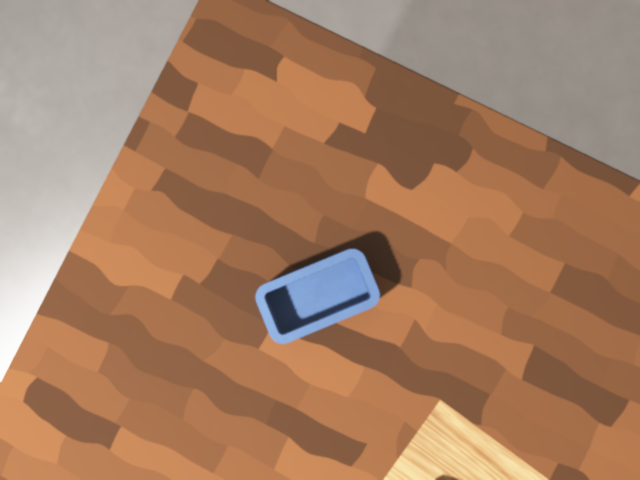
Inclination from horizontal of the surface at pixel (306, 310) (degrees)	0°
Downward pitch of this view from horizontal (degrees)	87°
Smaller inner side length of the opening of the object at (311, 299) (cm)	4.4 cm
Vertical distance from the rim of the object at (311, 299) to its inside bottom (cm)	2.9 cm
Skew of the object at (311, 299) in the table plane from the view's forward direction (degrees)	66°
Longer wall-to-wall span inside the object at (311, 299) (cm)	9.8 cm
